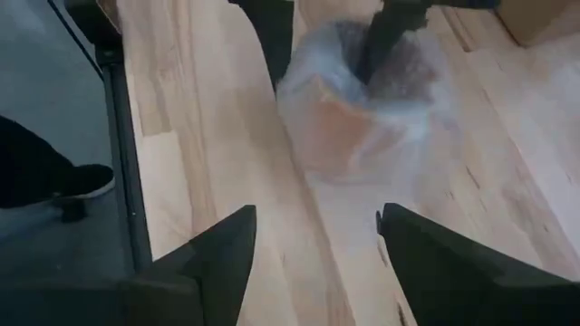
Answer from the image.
Distance of pixel x=469, y=75 relative to pixel x=372, y=263 in centimeters?

24.0 centimeters

Compute the depth of pixel x=295, y=282 in camera coordinates. Use centimeters.

23.6 centimeters

Give the depth of pixel x=169, y=54 relative to the camera. Use centimeters.

29.4 centimeters

